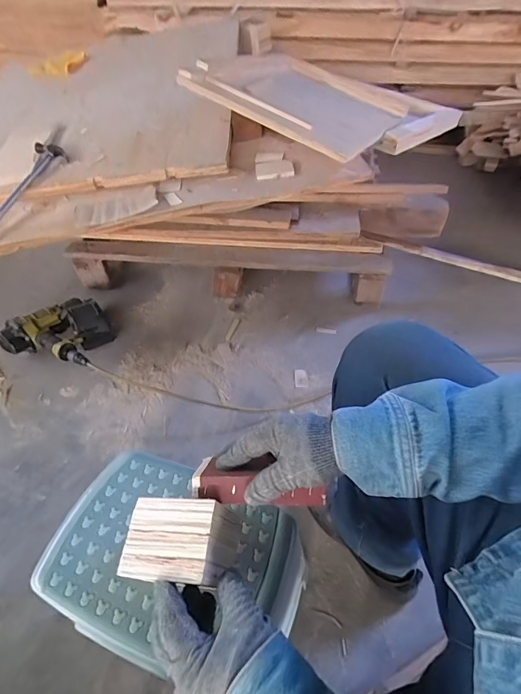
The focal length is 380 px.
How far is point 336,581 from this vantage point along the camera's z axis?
70.2 centimetres

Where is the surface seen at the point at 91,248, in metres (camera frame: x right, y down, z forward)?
(-0.524, -0.302, 1.226)

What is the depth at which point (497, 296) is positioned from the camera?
1195 mm

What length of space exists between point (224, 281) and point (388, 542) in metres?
0.867

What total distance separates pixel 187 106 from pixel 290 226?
0.441 m

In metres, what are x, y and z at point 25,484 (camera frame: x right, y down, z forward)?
(-0.528, 0.314, 0.863)

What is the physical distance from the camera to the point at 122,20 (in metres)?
1.707

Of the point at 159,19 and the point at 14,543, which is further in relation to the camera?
the point at 159,19

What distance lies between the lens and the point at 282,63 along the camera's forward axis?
1188 millimetres

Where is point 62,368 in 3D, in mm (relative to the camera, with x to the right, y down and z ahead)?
(-547, 63, 1074)

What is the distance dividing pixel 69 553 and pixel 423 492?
44.5cm

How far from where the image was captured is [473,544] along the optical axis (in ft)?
1.197

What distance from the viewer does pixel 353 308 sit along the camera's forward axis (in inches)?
49.12

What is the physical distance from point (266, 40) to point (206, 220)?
0.991 m

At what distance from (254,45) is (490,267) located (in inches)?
47.45

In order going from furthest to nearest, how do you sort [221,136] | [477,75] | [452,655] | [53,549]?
[477,75] > [221,136] > [53,549] > [452,655]

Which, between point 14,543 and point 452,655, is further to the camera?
point 14,543

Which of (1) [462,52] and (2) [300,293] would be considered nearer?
(2) [300,293]

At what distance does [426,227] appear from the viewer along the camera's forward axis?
1.168m

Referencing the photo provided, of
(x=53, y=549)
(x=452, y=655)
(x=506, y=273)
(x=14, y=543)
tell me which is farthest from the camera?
(x=506, y=273)

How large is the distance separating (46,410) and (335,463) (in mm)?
891

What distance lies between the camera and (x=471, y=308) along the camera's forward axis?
47.65 inches

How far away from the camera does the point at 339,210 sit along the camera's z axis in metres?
1.051
